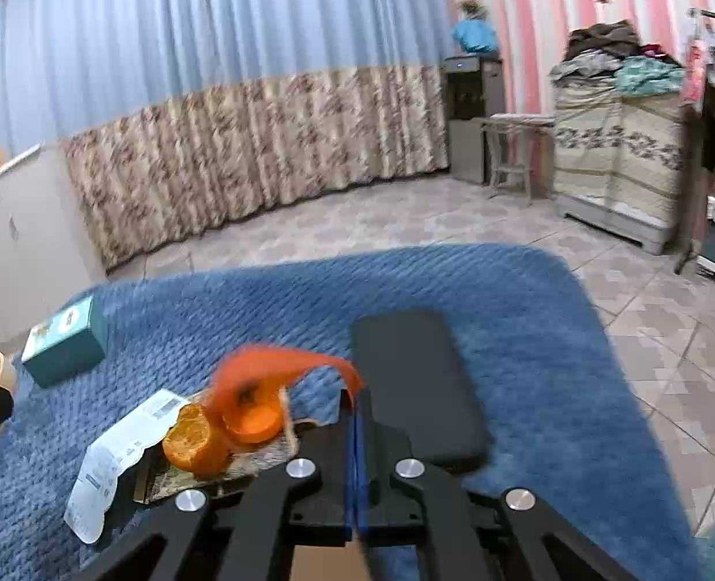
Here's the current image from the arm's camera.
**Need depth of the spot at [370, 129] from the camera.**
About 2.51 m

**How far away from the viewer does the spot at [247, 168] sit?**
About 2.20 m

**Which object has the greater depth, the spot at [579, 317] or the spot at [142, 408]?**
The spot at [579, 317]

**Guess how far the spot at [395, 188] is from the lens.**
About 2.61 m

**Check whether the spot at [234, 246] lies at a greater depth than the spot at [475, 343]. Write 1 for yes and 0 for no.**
1

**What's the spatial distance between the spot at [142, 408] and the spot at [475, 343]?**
About 0.27 m

